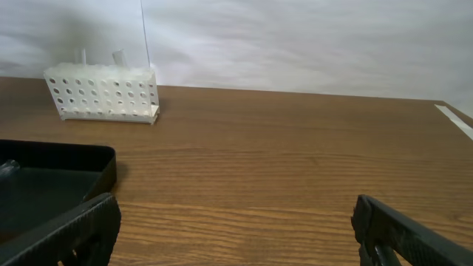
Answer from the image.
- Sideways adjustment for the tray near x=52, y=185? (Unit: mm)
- It comes to 248mm to the left.
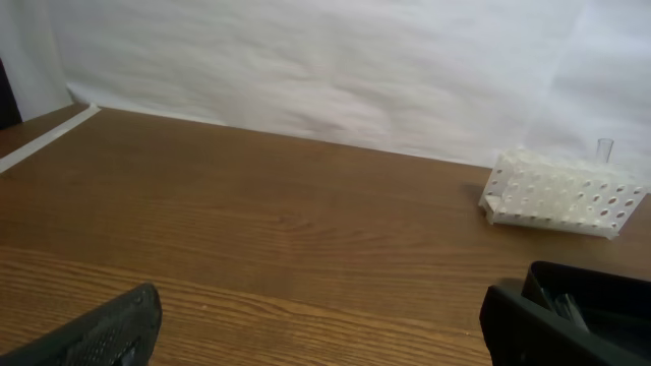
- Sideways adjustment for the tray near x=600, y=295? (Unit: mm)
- It comes to 269mm to the right.
